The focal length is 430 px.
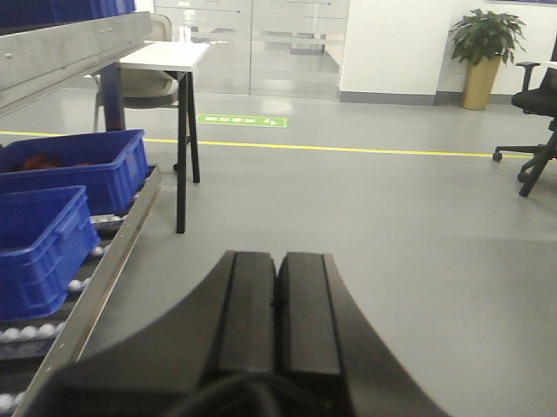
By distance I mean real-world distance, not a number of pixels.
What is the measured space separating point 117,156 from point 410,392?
64.31 inches

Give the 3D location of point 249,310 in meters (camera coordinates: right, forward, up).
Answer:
(-0.004, 0.095, -0.027)

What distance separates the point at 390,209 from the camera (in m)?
2.054

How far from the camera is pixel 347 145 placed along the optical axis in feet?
9.629

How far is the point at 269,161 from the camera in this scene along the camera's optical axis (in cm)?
263.9

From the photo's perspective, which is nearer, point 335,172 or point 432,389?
point 432,389

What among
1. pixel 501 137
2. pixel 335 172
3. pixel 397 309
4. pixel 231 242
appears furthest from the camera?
pixel 501 137

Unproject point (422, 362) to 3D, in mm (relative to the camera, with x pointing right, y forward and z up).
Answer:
(431, 1220, -492)

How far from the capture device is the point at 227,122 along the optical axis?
3.394m

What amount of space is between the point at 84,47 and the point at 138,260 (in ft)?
3.678

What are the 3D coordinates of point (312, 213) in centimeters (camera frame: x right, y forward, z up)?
(19.6, 198.5, -11.4)

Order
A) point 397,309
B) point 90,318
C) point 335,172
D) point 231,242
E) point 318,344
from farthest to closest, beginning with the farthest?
point 335,172, point 231,242, point 397,309, point 90,318, point 318,344

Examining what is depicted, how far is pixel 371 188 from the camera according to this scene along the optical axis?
2.288 meters

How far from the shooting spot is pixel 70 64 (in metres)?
0.767

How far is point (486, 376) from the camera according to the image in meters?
1.172

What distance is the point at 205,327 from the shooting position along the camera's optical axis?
3.34 inches

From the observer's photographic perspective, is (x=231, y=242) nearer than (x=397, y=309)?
No

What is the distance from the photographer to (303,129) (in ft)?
10.755

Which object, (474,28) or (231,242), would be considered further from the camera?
(474,28)

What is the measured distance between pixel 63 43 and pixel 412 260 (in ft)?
4.501

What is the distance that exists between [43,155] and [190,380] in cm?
161.0

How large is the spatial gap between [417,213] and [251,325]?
2065 mm

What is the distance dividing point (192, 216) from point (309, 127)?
1.669 meters
